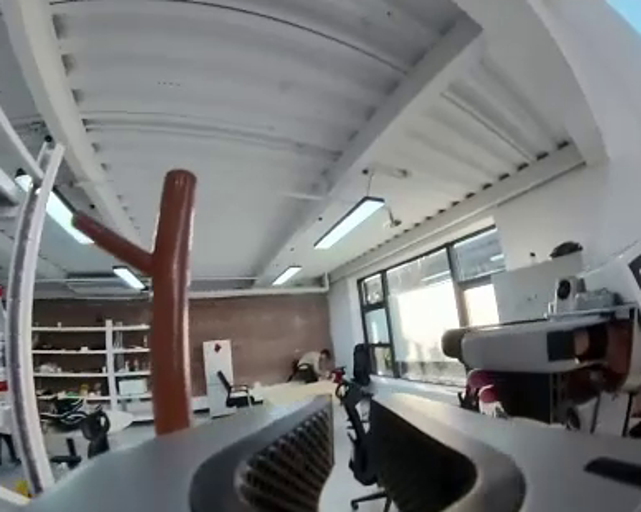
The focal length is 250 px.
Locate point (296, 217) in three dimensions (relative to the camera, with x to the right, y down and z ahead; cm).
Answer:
(-29.1, -47.0, 301.6)

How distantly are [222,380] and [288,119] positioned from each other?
4376 millimetres

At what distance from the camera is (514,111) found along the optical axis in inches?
57.50

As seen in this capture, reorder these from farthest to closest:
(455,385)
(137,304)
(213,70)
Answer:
(137,304)
(455,385)
(213,70)

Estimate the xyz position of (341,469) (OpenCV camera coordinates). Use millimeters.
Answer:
(172, 2290, 2116)

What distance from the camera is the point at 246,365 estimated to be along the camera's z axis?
482.3 cm

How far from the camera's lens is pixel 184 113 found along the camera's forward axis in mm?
1397

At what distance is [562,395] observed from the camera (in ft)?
0.355

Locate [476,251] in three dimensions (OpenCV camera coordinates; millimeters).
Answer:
(2252, -94, 3208)

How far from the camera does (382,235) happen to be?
13.027 ft

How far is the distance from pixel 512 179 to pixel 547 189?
40.6cm

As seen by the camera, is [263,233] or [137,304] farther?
[137,304]

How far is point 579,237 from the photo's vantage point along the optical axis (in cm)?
169.5

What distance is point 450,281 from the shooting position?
354.1 centimetres

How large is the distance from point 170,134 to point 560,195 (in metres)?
3.455

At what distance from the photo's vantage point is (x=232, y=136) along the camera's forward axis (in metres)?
1.671

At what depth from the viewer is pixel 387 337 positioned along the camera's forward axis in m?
4.741

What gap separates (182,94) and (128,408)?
17.394ft

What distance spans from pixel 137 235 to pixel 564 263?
176.58 inches

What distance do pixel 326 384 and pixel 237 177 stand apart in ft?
9.515

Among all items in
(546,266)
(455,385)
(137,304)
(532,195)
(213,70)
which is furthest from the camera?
(137,304)

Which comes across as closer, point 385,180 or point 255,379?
point 385,180
